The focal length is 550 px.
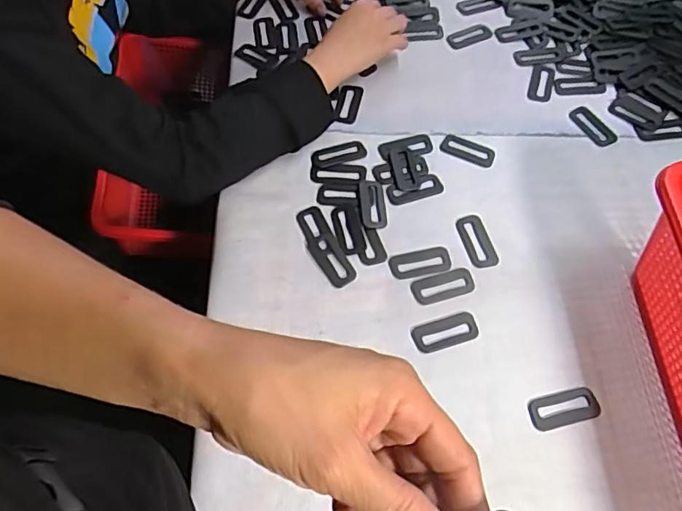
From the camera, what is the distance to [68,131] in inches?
19.83

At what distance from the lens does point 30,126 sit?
0.52 m

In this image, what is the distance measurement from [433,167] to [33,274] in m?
0.45

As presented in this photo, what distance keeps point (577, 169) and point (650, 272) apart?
155 millimetres

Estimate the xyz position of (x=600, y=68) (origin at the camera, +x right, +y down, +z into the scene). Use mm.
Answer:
(324, -234, 681)

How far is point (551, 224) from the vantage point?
22.33 inches

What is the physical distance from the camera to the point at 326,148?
0.62 m

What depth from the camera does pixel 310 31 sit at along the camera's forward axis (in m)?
0.74

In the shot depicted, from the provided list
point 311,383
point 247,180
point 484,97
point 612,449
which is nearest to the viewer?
point 311,383

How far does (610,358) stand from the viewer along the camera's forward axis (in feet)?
1.62

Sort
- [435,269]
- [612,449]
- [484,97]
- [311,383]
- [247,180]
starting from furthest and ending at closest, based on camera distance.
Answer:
[484,97]
[247,180]
[435,269]
[612,449]
[311,383]

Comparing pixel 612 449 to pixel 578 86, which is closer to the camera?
pixel 612 449

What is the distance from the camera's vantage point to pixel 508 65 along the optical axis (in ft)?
2.27

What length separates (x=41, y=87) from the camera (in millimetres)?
462

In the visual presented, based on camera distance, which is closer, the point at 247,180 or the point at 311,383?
the point at 311,383

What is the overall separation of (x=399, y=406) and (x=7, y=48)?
0.43 m

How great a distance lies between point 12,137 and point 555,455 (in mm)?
585

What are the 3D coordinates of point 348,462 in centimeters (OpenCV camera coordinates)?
(0.3, 7.1, 18.6)

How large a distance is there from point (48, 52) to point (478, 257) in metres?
0.43

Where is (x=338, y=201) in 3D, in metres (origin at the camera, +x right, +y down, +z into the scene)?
(-0.003, -0.057, 0.578)

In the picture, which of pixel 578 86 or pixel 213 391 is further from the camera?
pixel 578 86

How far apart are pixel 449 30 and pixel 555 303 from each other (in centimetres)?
40.6

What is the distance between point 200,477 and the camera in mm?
435
